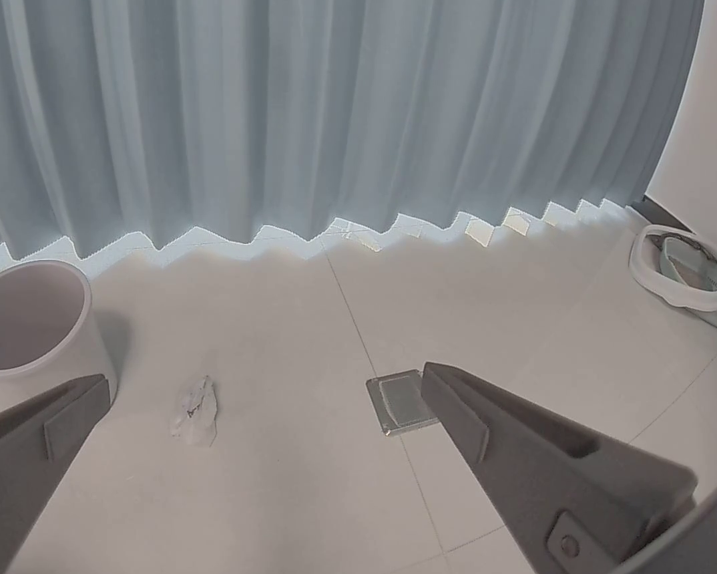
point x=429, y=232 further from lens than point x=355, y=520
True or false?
true

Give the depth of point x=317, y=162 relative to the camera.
735 mm

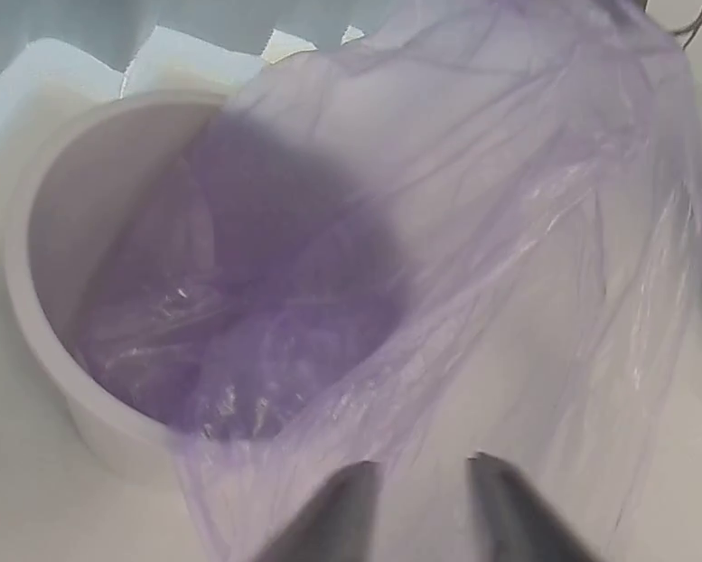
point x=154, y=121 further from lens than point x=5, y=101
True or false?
false

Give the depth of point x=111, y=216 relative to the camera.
292 mm

